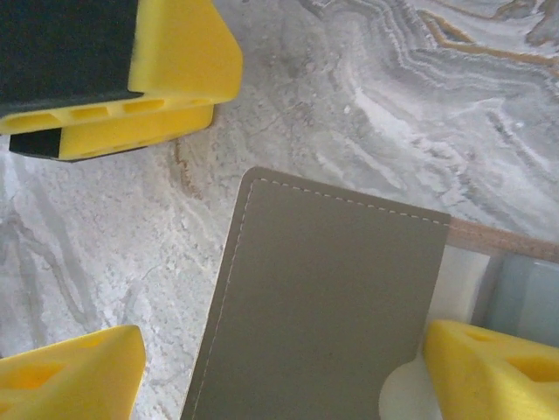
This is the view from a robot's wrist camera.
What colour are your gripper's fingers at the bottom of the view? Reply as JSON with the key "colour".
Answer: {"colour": "yellow"}
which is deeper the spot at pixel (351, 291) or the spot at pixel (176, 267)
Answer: the spot at pixel (176, 267)
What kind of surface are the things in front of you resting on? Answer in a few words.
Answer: A grey marble-patterned surface
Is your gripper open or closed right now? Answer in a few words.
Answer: It is open
